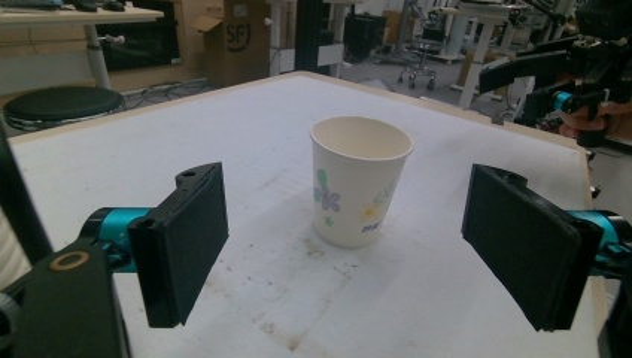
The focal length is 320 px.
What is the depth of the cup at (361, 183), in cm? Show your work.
Real span ≈ 9.8 cm
Opposite edges: (361, 118), (361, 246)
Apparent span = 246 − 118 = 128 px
Distance from the camera = focal length × real span / apparent span = 320 × 9.8 / 128 = 24.5 cm
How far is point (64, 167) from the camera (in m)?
0.308
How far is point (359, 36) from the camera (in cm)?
404.0
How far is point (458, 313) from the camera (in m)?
0.202
